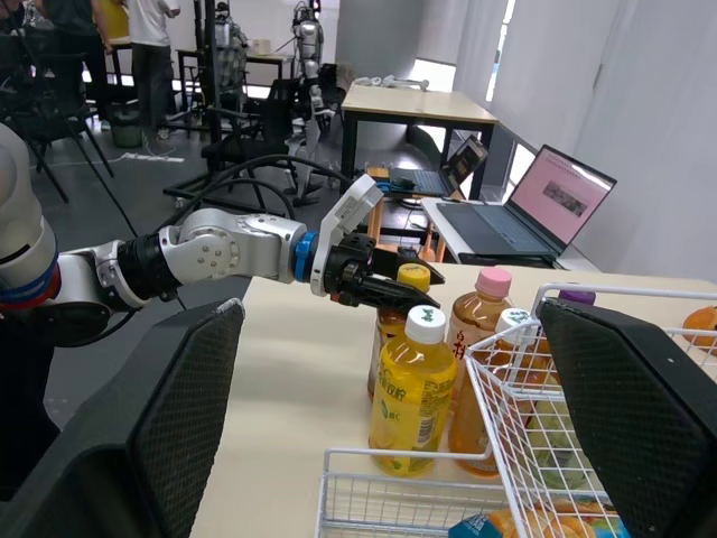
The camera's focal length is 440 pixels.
For the white cap seen at (427, 319) versus the pink cap seen at (494, 280), closer to the camera is the white cap.
Side to side, the width of the white cap seen at (427, 319) is about 3 centimeters.
The width across the pink cap seen at (494, 280) works out to 3 centimeters.
